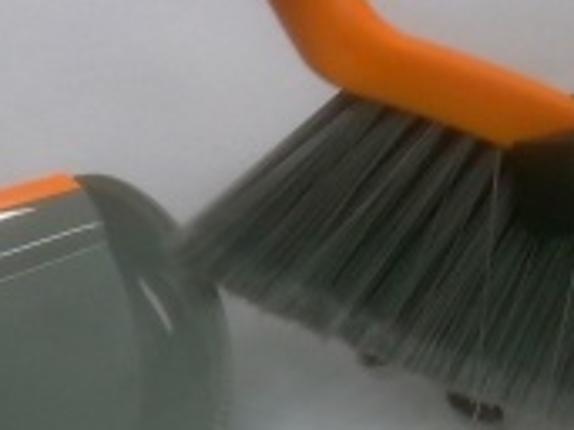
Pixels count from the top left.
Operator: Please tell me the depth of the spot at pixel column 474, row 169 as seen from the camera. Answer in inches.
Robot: The camera is 7.0 inches from the spot at pixel column 474, row 169.
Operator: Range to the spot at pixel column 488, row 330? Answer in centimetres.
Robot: The camera is 18.5 centimetres from the spot at pixel column 488, row 330.
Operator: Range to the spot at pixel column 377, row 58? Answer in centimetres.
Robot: Roughly 16.7 centimetres from the viewpoint.
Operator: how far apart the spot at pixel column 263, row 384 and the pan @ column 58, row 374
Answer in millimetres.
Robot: My estimate is 58 millimetres.
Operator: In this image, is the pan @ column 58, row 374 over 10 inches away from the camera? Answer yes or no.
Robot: No
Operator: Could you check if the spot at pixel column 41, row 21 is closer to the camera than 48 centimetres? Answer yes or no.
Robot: Yes
